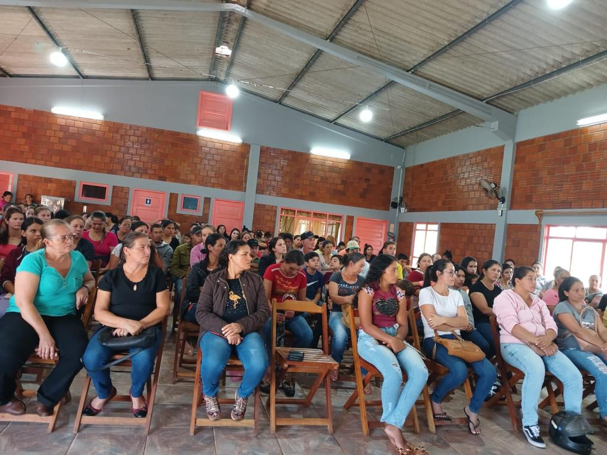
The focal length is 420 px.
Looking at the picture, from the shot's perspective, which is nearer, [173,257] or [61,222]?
[61,222]

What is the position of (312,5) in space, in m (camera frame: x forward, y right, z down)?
(7.53, 0.15, -3.95)

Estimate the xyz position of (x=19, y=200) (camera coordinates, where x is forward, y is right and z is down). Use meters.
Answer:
(10.95, -7.33, -0.70)

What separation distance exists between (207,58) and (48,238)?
9024mm

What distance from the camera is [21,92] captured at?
10.9m

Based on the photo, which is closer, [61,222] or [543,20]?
[61,222]

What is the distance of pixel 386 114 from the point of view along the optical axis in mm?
11453

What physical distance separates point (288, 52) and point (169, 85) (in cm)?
417

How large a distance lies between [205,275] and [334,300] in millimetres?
1257

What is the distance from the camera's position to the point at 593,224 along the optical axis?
7.48m

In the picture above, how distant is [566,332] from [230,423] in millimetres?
2935

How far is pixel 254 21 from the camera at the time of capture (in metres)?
8.77

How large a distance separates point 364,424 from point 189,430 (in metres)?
1.20

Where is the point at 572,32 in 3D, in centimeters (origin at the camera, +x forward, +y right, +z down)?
(624, 396, -288)

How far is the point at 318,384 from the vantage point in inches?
120

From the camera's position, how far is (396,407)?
2.89 m

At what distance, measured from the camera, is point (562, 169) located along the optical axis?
8180 mm

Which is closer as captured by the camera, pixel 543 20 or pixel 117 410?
pixel 117 410

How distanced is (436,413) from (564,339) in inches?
54.7

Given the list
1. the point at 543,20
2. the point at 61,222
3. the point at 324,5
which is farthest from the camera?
the point at 324,5

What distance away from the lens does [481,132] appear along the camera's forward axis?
10.5 meters

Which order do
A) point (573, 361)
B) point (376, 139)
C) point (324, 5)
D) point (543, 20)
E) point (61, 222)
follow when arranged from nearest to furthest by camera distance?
point (61, 222)
point (573, 361)
point (543, 20)
point (324, 5)
point (376, 139)

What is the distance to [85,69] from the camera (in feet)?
34.8
